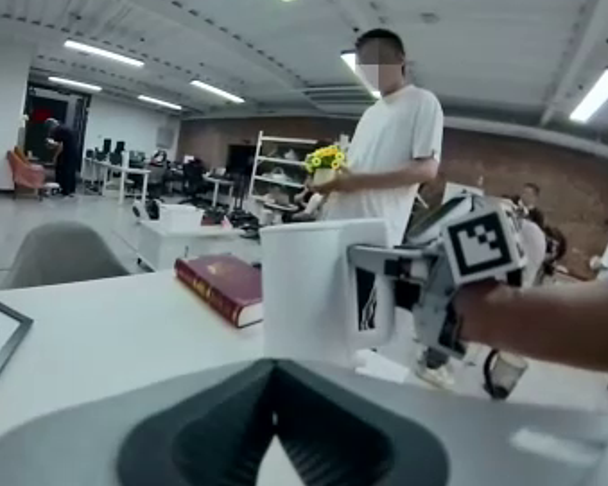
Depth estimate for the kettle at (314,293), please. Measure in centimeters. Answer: I'd say 34.6 centimeters.
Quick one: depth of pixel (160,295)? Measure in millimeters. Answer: About 547 millimeters.
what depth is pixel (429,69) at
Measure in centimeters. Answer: I'd estimate 303.6 centimeters.
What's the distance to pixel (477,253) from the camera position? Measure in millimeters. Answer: About 243 millimeters from the camera.
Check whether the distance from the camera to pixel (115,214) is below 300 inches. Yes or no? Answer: Yes.
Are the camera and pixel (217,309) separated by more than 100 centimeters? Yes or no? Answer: No.
